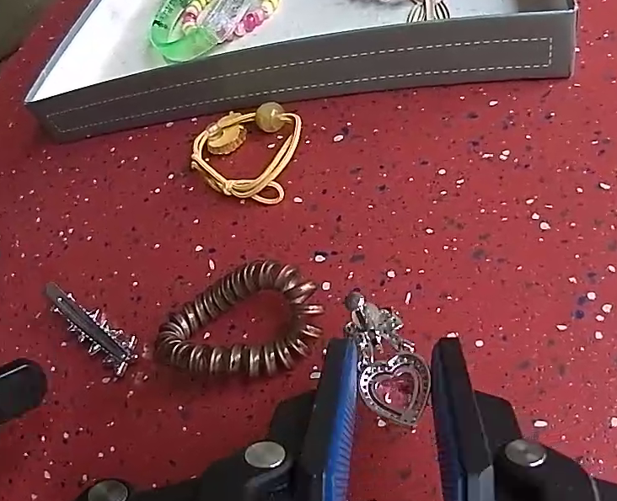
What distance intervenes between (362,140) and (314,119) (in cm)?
2.8

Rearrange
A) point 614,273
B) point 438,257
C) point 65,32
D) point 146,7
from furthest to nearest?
point 65,32, point 146,7, point 438,257, point 614,273

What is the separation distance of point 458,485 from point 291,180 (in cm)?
15.9

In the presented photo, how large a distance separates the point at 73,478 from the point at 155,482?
4.2 cm

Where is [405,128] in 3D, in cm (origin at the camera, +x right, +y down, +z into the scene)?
(4.0, -5.1, 20.9)

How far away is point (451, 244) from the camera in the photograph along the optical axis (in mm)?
176

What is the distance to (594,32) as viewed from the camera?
205 mm

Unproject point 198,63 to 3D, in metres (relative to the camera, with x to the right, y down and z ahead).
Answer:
(-0.052, -0.083, 0.221)

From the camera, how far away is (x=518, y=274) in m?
0.162

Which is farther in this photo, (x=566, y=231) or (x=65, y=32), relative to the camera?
(x=65, y=32)

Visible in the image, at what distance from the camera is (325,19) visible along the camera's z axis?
0.259 m

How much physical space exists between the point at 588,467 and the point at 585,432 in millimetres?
11

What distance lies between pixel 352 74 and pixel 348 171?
0.046 meters

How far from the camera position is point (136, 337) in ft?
0.657

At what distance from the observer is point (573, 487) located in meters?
0.066

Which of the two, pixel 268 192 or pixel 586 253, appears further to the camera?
pixel 268 192

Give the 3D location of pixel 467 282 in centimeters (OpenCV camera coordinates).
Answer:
(5.3, 1.1, 16.7)

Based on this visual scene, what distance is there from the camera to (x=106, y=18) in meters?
0.326

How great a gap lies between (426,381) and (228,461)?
6.1 cm

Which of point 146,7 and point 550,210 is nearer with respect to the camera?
point 550,210

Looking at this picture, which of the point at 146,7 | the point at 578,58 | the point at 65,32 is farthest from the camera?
the point at 65,32

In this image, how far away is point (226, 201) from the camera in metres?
0.220

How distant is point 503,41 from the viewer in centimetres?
18.5
